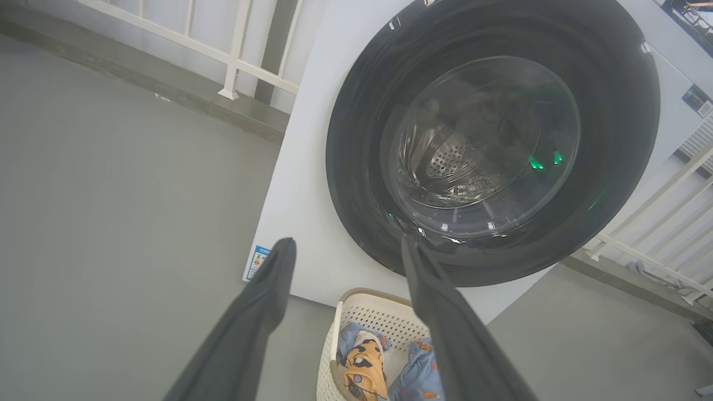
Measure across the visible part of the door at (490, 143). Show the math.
True size ≈ 47.3 cm
Edge pixels: (326, 143), (654, 143)
Apparent size = 654 − 326 = 328 px
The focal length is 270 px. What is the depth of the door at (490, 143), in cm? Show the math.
Distance = focal length × true size / apparent size = 270 × 47.3 / 328 = 38.9 cm
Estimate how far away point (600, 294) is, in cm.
147.8
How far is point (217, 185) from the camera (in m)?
0.849
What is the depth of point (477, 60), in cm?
36.7
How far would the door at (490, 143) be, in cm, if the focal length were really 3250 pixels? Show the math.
Distance = focal length × true size / apparent size = 3250 × 47.3 / 328 = 468.7 cm
